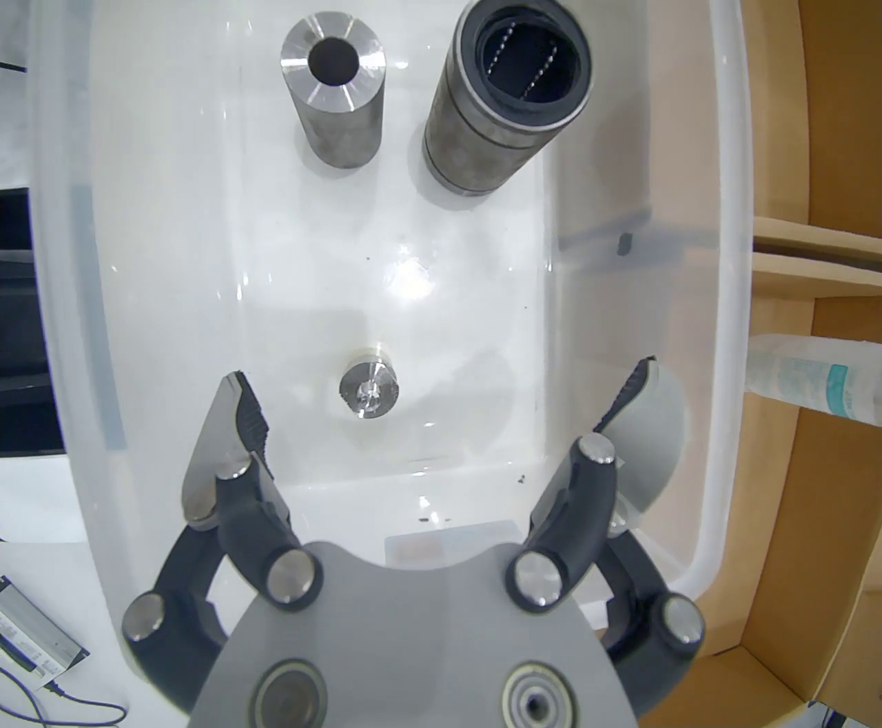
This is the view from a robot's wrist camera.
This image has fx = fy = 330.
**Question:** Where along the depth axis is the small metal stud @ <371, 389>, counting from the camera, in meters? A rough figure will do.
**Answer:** about 0.14 m

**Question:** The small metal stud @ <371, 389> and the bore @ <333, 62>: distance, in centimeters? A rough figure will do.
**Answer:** about 13 cm

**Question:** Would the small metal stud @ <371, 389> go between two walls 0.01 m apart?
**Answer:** no

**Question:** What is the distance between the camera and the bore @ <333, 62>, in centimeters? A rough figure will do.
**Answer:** about 12 cm

